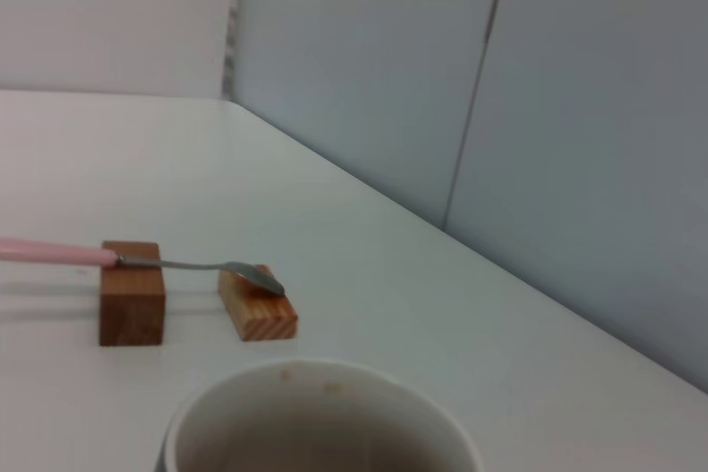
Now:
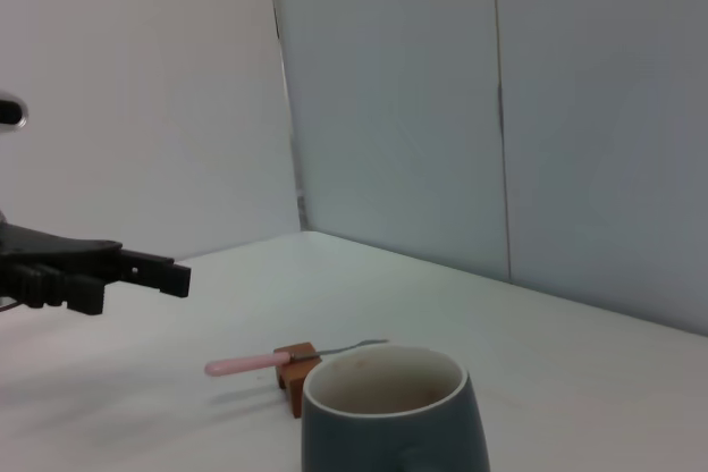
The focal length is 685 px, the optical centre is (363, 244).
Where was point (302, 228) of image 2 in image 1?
[222, 95]
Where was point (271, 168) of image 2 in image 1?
[202, 12]
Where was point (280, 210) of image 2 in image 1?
[202, 67]
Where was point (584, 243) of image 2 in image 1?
[545, 206]
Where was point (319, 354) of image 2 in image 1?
[162, 265]
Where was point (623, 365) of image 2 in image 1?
[552, 374]
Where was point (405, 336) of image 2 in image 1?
[296, 264]
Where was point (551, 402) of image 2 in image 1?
[452, 405]
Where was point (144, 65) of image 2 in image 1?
out of view
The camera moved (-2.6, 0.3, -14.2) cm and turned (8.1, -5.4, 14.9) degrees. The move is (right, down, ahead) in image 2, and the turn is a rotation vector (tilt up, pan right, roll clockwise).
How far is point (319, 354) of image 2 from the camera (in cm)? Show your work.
Same point in image 1: (162, 265)
Lens distortion: small
With the camera's turn undone = (162, 265) rotated by (-8.1, 5.4, -14.9) degrees = (251, 403)
Shift in x = 251 - 319 = -68 px
Pixels from centre = 251 - 363 = -112 px
Depth = (focal length * move right - pixels from centre * move ahead) / shift = (685 * (-2.6) - (-112) * (-14.2)) / (-68) = (-1781 - 1590.4) / (-68) = -3371.4 / (-68) = 49.6 cm
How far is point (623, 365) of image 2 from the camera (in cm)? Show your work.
Same point in image 1: (552, 374)
Lens distortion: small
With the camera's turn undone = (552, 374) rotated by (-8.1, 5.4, -14.9) degrees = (673, 417)
Shift in y = 417 - 365 = 52 px
Pixels from centre = 417 - 244 = 173 px
Depth = (focal length * move down - pixels from centre * move ahead) / shift = (685 * 0.3 - 173 * (-14.2)) / 52 = (205.5 - (-2456.6)) / 52 = 2662.1 / 52 = 51.2 cm
